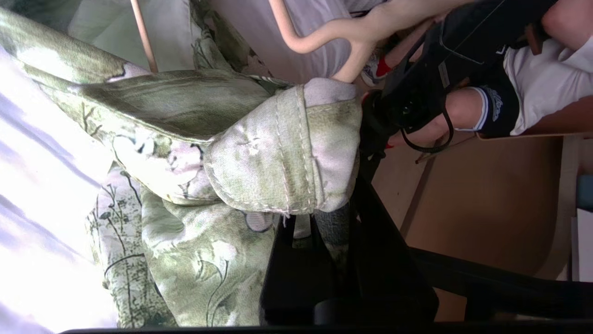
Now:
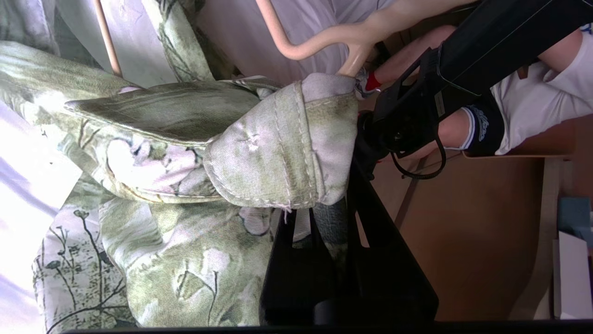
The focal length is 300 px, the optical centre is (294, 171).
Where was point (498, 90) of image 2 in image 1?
[511, 69]
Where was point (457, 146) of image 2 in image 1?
[471, 127]
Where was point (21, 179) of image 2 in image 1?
[71, 154]
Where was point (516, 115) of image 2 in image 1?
[530, 94]
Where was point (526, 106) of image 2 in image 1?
[541, 84]
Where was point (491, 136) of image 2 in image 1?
[506, 116]
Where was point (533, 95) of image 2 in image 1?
[548, 73]
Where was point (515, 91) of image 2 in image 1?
[529, 70]
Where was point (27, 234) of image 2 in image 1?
[78, 201]
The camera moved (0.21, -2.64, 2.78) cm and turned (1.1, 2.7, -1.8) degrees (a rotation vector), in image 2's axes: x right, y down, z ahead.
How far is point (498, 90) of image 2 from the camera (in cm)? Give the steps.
In image 1: (511, 69)
Lens distortion: small
Corrected for the turn = (511, 69) rotated by (-1.1, -2.7, 1.8) degrees = (492, 85)
Shift in x = 492 - 498 = -6 px, too small to triangulate
Depth ≈ 99.3 cm
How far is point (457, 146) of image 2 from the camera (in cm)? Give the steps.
In image 1: (471, 127)
Lens distortion: small
Corrected for the turn = (471, 127) rotated by (-1.1, -2.7, 1.8) degrees = (453, 139)
Shift in y = 139 - 146 = -7 px, too small to triangulate
Depth ≈ 99.8 cm
